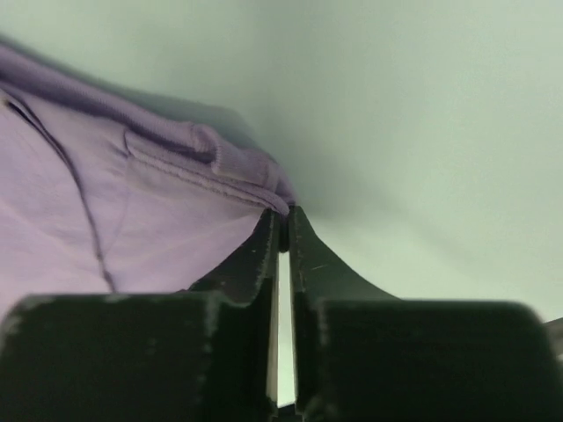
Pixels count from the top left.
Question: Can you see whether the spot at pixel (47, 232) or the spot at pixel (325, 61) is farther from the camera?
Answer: The spot at pixel (47, 232).

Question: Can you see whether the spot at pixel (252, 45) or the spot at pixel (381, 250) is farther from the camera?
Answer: The spot at pixel (381, 250).

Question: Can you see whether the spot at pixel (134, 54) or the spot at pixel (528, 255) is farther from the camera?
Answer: The spot at pixel (528, 255).

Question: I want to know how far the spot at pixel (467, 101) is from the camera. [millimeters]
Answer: ~121 millimetres.

